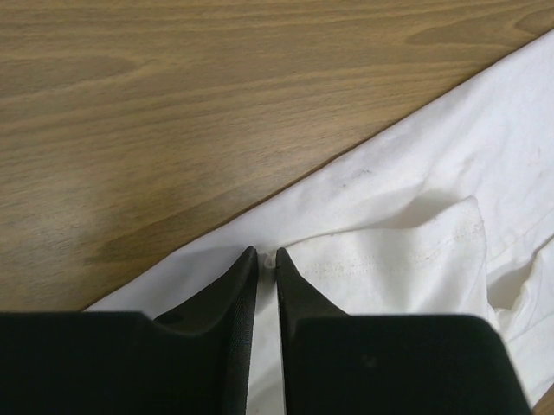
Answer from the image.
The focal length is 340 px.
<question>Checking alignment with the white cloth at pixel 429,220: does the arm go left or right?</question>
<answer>right</answer>
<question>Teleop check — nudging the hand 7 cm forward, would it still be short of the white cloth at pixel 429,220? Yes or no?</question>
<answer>no</answer>
